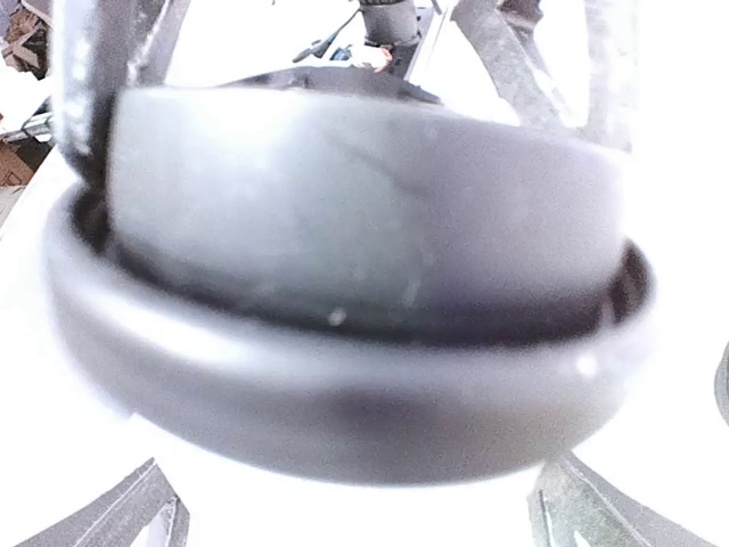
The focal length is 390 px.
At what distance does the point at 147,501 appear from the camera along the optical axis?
6.9 cm

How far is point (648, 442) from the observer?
17.9 centimetres

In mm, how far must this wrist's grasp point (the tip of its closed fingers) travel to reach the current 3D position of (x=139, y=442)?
236

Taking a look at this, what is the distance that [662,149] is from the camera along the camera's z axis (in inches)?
10.86

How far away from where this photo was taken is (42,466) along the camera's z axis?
0.802 feet

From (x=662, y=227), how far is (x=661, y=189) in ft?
0.14

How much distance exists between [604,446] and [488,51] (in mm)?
223

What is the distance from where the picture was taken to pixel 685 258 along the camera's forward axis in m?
0.23

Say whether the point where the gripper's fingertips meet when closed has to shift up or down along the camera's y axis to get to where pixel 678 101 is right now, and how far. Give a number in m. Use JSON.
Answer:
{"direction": "up", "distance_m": 0.237}

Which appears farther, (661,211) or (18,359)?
(18,359)

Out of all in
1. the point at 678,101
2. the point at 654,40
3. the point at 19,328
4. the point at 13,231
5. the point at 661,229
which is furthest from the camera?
the point at 13,231

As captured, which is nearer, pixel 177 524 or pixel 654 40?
pixel 177 524

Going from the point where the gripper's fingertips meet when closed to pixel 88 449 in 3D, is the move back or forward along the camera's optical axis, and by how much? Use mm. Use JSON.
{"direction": "forward", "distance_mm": 154}

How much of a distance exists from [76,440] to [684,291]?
49.3 centimetres

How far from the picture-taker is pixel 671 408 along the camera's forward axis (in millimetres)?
184

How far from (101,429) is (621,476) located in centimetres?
37.3

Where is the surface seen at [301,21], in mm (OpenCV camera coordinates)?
(-79, -367, 495)

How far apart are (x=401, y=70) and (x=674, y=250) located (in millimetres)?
316

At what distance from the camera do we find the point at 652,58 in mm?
341

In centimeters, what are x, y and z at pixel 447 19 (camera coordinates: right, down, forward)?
(12.0, -32.6, 43.1)

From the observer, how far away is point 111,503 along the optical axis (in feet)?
0.20

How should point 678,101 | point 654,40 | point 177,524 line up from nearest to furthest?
1. point 177,524
2. point 678,101
3. point 654,40

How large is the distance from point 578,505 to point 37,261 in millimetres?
538

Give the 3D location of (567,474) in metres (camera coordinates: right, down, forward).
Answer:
(0.048, 0.046, 0.072)

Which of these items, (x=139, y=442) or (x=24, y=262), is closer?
(x=139, y=442)

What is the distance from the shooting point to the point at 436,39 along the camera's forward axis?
410 mm

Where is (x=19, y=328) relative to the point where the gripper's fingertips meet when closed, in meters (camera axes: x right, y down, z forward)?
(-0.379, 0.013, 0.233)
